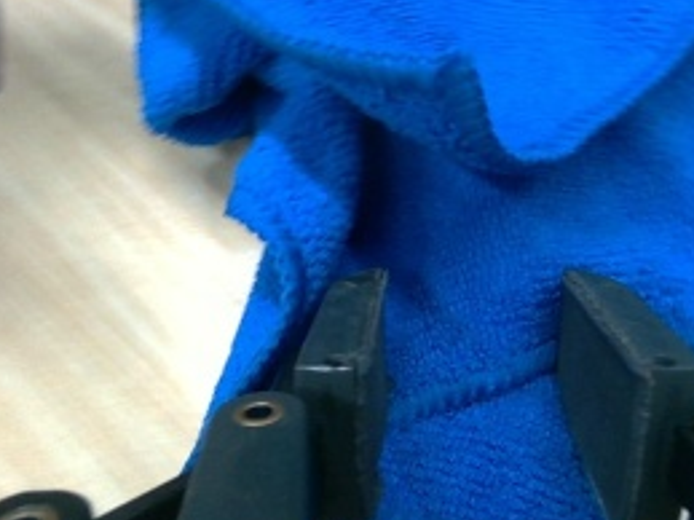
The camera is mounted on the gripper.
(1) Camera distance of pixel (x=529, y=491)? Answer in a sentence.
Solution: It's about 3.1 inches away.
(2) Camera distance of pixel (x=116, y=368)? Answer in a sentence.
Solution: It's about 5.1 inches away.
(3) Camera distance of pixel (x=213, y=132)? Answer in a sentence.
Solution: It's about 5.3 inches away.
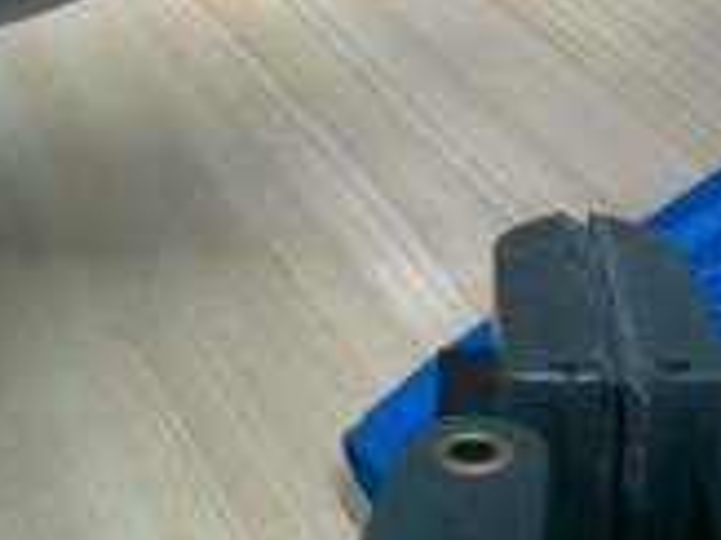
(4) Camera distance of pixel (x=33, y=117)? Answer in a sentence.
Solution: It's about 10.4 inches away.
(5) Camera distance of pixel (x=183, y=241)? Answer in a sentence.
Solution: It's about 9.1 inches away.
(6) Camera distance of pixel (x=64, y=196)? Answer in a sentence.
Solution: It's about 9.6 inches away.
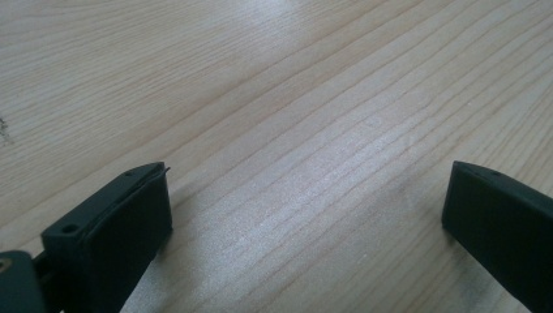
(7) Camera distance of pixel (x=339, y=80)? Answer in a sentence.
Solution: It's about 4.9 inches away.
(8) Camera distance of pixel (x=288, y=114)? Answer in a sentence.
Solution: It's about 4.6 inches away.
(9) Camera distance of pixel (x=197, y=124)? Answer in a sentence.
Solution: It's about 4.5 inches away.
